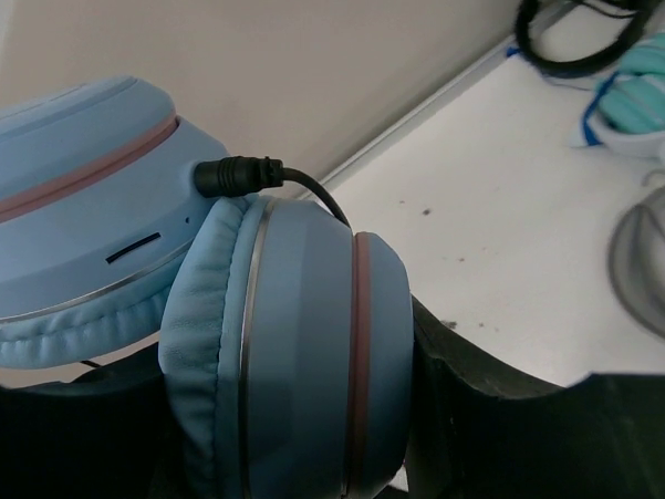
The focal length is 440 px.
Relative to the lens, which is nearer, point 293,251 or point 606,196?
point 293,251

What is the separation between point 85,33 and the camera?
49.5 centimetres

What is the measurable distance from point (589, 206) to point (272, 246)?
1.635 ft

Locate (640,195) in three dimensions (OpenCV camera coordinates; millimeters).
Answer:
(297, -52, 409)

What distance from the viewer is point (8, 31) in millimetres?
475

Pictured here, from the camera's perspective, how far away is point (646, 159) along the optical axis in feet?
1.492

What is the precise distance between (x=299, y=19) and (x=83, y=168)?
0.503 m

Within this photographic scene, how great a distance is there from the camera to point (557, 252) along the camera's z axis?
0.499 m

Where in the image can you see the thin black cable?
[309,184]

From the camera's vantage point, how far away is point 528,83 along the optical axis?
0.572 m

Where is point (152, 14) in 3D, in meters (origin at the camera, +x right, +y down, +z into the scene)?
(-0.206, -0.268, 0.490)

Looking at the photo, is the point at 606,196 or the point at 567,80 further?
the point at 567,80

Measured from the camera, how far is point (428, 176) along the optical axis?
65.4 cm

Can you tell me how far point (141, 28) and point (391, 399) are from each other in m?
0.558

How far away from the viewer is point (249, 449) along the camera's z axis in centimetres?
8.1

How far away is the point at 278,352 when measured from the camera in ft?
0.272

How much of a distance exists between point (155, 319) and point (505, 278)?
50.2 cm

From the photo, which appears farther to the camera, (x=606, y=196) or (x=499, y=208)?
(x=499, y=208)
